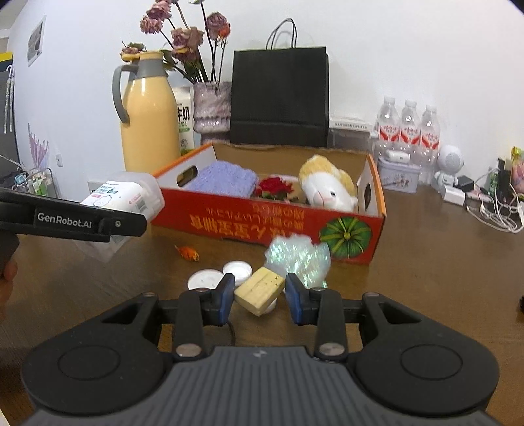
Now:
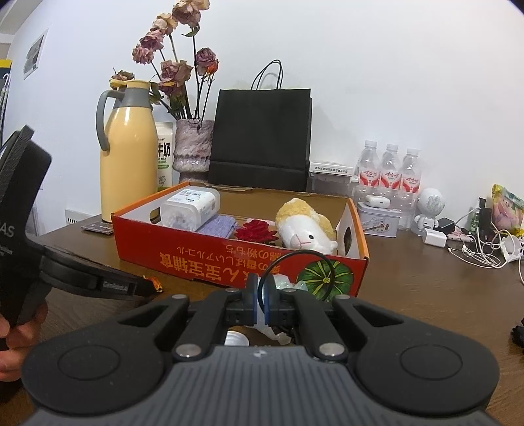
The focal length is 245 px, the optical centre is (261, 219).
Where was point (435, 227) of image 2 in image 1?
[454, 184]
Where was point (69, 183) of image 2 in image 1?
[89, 156]
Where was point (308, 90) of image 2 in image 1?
[324, 48]
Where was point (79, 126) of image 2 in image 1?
[94, 101]
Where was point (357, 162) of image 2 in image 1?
[376, 117]
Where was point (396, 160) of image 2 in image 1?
[415, 116]
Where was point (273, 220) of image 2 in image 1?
[296, 176]
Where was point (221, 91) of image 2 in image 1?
[236, 52]
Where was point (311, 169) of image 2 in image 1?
[331, 126]
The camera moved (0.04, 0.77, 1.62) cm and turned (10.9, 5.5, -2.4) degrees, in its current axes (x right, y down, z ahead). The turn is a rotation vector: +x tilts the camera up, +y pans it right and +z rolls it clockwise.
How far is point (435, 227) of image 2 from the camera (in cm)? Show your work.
Same point in image 1: (454, 184)
Lens distortion: too large to triangulate
Depth: about 55.8 cm
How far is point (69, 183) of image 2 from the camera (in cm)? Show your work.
Same point in image 1: (89, 156)
Lens distortion: too large to triangulate
Depth: about 97.0 cm
